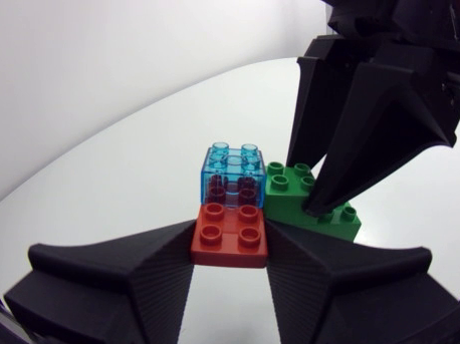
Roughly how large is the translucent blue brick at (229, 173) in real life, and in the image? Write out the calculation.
Actual size ≈ 3.1 cm
Edges: (201, 173), (265, 175)
Size in the image = sqrt((265 - 201)^2 + (175 - 173)^2) = 64 px
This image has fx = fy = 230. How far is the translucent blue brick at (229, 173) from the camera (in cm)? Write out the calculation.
Distance = focal length * actual size / size in the image = 230 * 3.1 / 64 = 11.1 cm
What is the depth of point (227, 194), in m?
0.111
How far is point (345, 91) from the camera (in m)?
0.117
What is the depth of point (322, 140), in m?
0.128
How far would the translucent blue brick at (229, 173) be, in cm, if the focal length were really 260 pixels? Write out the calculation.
Distance = focal length * actual size / size in the image = 260 * 3.1 / 64 = 12.6 cm
